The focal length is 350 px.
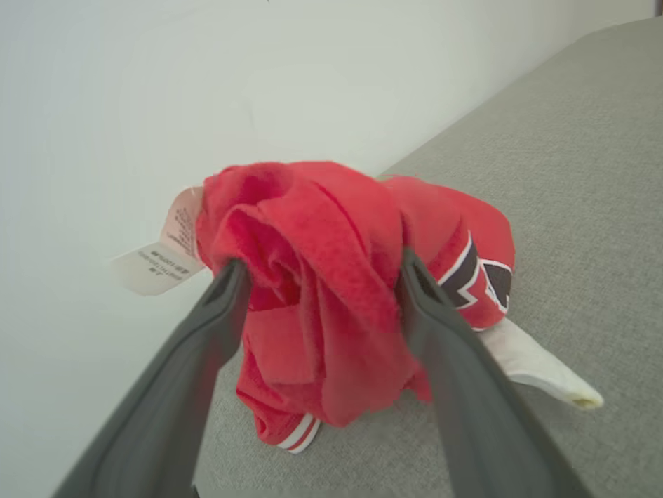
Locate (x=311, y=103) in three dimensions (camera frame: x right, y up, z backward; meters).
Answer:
(-0.026, 0.185, -0.439)

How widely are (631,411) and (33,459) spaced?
1.970 feet

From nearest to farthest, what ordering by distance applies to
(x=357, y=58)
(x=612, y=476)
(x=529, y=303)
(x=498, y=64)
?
(x=612, y=476) → (x=529, y=303) → (x=357, y=58) → (x=498, y=64)

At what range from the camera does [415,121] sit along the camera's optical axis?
0.543 metres

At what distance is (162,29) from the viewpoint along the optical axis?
1.029 ft

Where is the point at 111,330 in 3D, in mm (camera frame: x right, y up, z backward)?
(-267, -99, -401)

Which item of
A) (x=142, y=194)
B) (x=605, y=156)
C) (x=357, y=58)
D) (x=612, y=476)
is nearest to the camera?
(x=612, y=476)

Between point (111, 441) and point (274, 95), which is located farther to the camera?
point (274, 95)

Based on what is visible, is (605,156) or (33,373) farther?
(33,373)

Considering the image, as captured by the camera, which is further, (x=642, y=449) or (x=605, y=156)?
(x=605, y=156)

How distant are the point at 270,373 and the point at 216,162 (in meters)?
0.322

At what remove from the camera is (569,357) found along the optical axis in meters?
0.187

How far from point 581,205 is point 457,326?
0.845ft

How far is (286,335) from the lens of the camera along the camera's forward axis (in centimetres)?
12.6

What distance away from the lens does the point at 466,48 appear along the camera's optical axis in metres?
0.546

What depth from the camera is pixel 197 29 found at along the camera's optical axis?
332mm

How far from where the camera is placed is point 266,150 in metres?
0.428

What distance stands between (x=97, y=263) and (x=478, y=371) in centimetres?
40.8

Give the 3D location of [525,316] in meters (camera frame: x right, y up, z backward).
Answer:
(0.115, -0.040, -0.216)

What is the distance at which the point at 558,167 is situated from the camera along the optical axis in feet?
1.068

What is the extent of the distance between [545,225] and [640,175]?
3.32 inches

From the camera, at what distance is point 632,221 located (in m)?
0.243

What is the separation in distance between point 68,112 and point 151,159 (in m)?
0.083
